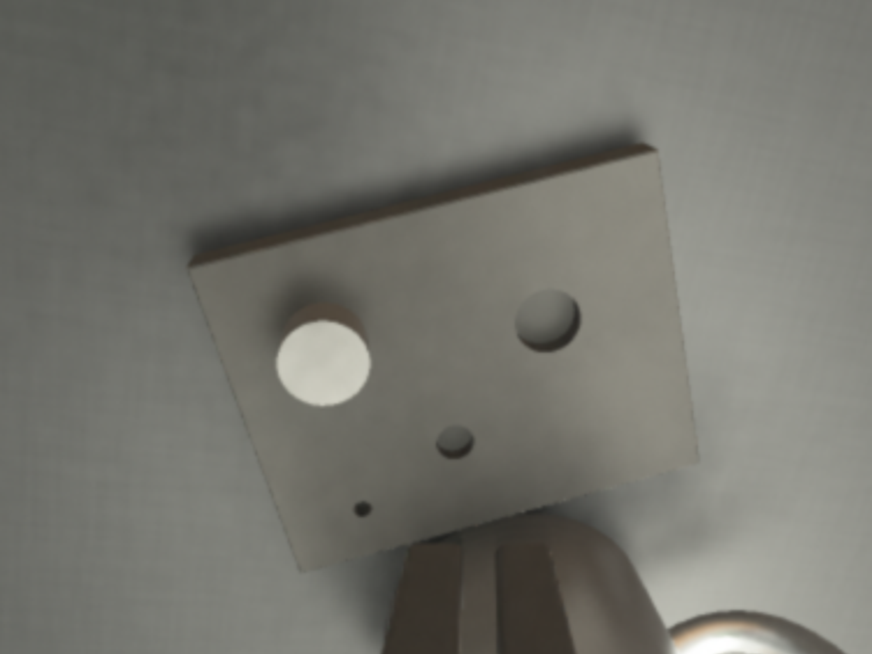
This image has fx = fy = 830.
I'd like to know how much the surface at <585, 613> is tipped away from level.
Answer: 90 degrees
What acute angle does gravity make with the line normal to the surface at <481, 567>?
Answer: 90 degrees
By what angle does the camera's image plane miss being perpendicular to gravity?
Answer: 21 degrees
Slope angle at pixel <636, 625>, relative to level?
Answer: 89 degrees
